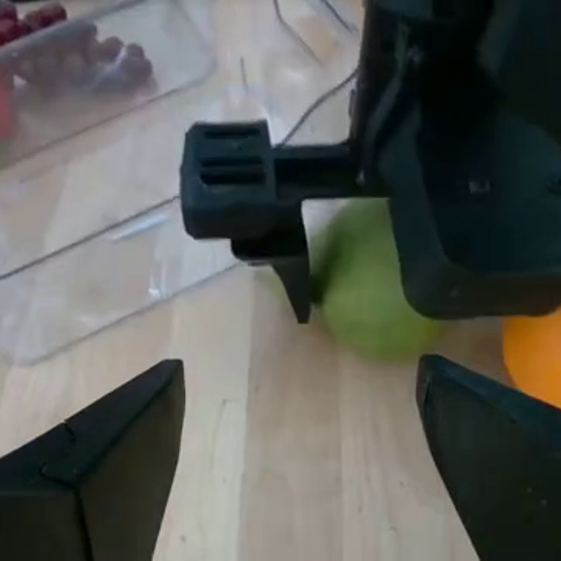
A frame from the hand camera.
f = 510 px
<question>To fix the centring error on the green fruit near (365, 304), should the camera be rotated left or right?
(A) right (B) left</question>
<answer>(A)</answer>
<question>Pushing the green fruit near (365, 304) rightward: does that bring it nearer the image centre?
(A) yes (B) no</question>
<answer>(B)</answer>
